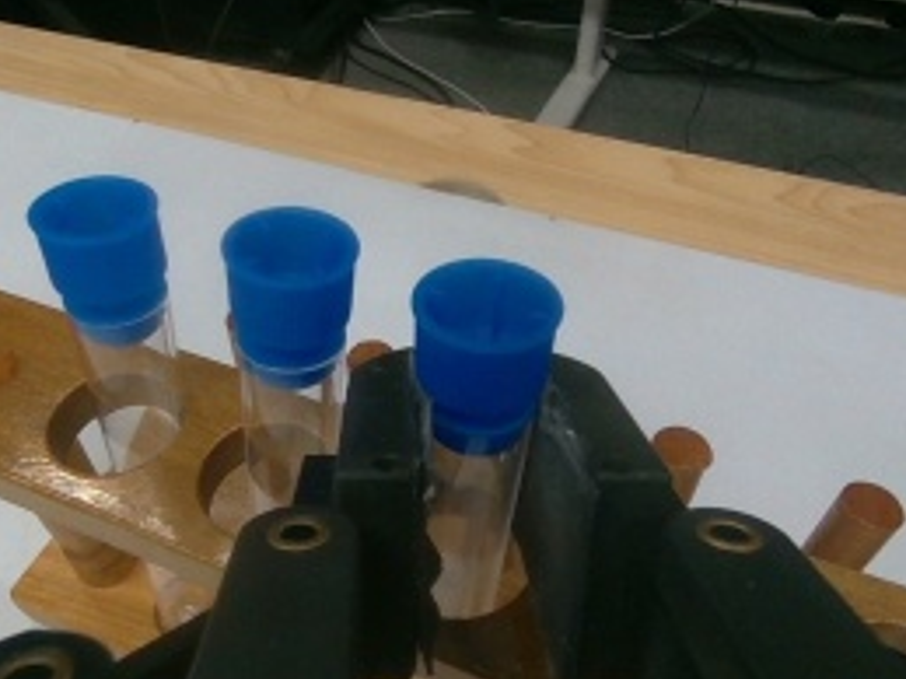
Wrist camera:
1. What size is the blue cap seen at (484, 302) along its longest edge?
2.0 centimetres
